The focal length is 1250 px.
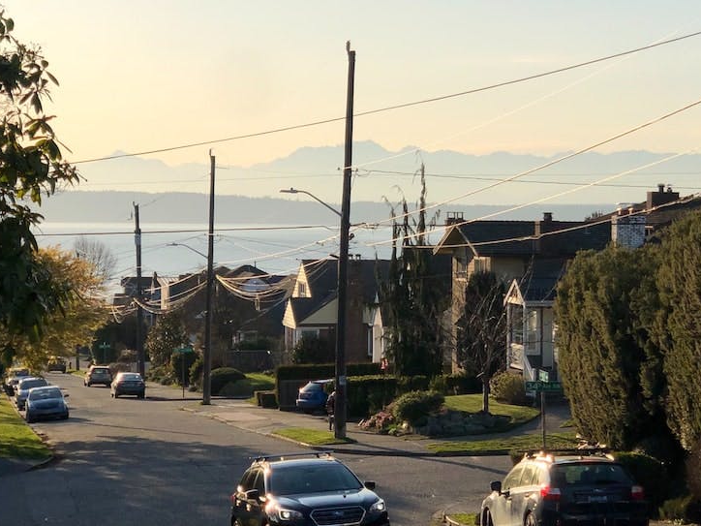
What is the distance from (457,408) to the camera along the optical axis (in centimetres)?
4758

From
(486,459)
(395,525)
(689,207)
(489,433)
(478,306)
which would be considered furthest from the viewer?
(689,207)

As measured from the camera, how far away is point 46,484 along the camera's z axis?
32995mm

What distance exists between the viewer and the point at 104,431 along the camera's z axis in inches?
1990

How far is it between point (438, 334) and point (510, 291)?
4.08 meters

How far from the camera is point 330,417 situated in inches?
1941

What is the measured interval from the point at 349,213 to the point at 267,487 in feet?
76.5

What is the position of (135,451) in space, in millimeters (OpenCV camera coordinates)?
(-7012, 6166, 41394)

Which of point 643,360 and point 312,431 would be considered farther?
point 312,431

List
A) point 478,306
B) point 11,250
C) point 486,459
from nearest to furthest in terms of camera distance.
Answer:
point 11,250, point 486,459, point 478,306

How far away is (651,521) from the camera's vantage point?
2201 cm

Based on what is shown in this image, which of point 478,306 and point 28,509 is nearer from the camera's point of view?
point 28,509

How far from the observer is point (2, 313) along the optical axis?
9.18 meters

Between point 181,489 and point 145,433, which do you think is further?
point 145,433

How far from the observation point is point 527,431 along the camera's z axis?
43.0 meters

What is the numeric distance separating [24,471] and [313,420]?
18.9m

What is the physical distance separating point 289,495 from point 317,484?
24.6 inches

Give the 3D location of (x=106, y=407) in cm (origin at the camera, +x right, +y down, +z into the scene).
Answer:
(-1275, 758, 6672)

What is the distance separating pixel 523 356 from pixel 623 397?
28.4 metres

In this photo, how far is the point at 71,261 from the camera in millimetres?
53483

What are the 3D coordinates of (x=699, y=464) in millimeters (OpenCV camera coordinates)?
(5248, 3034, 18482)

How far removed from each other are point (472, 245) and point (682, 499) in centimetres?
3559

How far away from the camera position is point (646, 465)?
912 inches
